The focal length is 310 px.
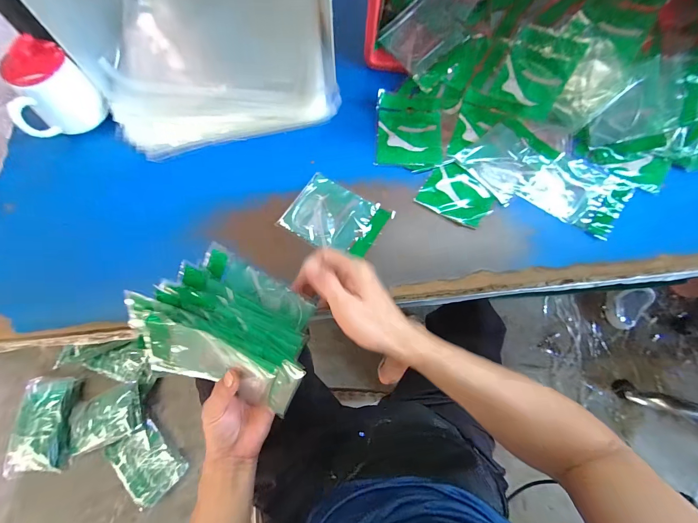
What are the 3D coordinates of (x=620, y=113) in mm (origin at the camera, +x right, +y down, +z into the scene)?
(433, -236, 494)

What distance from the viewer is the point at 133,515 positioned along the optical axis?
3.194 ft

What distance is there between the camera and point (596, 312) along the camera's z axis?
45.43 inches

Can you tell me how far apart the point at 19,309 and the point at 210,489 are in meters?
0.404

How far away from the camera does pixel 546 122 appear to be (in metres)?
0.508

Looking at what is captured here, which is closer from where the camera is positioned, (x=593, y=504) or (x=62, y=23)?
(x=593, y=504)

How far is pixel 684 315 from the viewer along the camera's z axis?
3.729 feet

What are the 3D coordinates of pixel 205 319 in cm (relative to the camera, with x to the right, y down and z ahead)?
(-14.8, 6.0, 31.9)

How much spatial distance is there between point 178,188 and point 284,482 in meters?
0.543

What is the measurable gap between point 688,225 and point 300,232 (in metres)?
0.712

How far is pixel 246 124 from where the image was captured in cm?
50.1

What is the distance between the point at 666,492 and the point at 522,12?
653 mm

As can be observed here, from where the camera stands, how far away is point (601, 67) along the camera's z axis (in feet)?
1.582

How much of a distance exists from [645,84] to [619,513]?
1.887 feet

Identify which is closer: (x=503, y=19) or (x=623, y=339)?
(x=503, y=19)

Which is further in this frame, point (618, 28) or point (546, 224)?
point (618, 28)

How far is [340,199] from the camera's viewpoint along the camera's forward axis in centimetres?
46.7

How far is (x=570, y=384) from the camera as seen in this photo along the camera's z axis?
1.048 meters

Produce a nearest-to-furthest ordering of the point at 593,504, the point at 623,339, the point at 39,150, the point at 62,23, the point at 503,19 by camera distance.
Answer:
the point at 593,504
the point at 62,23
the point at 39,150
the point at 503,19
the point at 623,339

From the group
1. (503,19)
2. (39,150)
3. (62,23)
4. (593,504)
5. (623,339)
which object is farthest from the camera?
(623,339)

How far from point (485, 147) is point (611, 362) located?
1.094m

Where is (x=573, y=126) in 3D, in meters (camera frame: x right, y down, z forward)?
(0.364, -0.220, 0.503)

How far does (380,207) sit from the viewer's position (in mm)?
461
